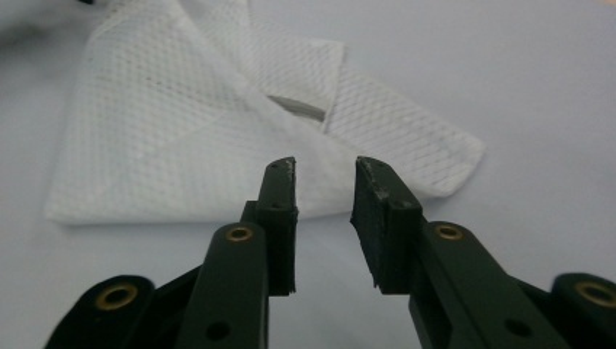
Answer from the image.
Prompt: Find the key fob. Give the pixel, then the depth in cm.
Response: I'd need a view that shows the key fob, and this one doesn't.

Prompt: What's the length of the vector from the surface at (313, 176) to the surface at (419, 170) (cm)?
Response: Somewhere around 6.1 cm.

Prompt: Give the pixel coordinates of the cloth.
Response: (218, 131)

